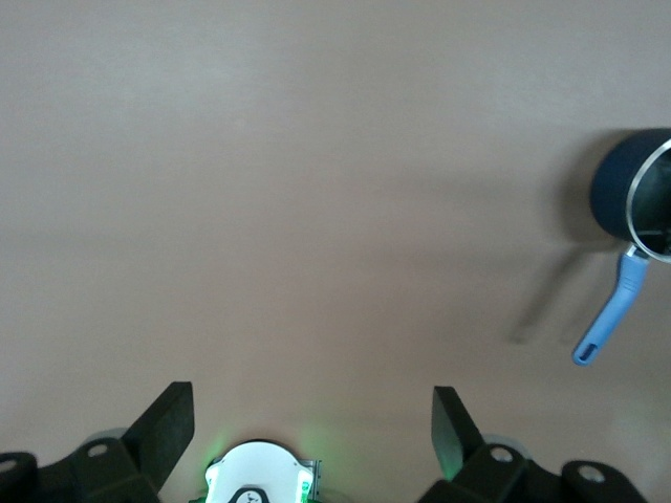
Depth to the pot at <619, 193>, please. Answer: The pot at <619, 193> sits about 20.1 in away.
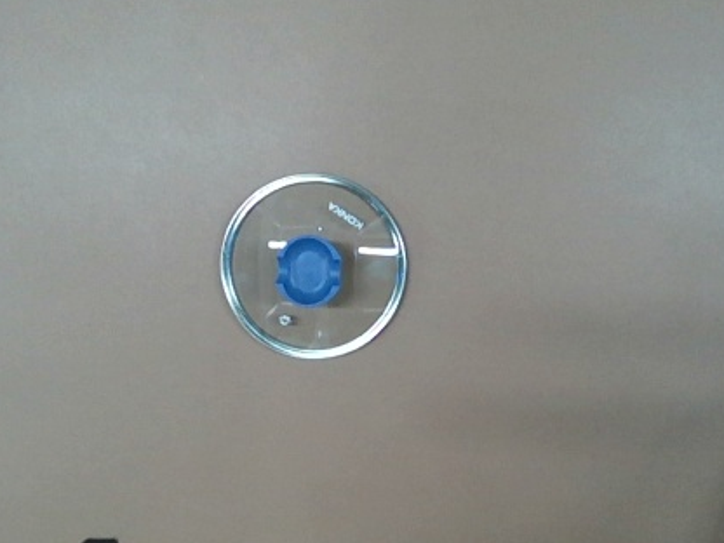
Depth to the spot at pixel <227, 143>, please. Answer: The spot at pixel <227, 143> sits about 24.8 in away.
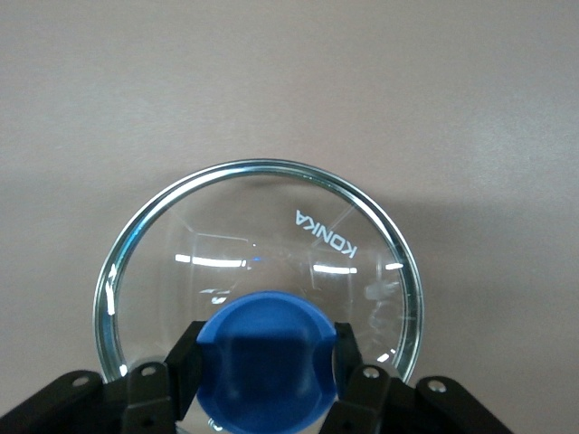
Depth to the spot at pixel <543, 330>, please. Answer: The spot at pixel <543, 330> sits about 10.0 in away.
